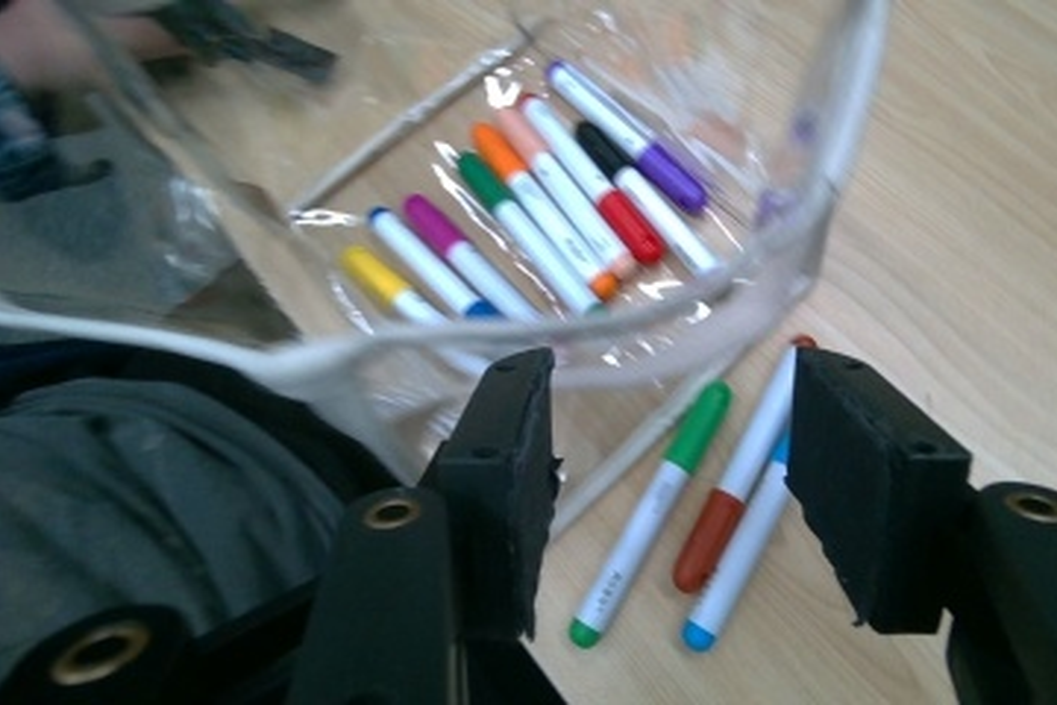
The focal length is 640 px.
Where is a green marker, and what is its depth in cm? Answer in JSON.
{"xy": [600, 606], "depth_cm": 27.5}
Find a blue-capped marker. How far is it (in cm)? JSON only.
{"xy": [709, 618], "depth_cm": 27.1}
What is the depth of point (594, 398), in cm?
32.1
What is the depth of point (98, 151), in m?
0.418
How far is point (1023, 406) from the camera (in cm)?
30.9
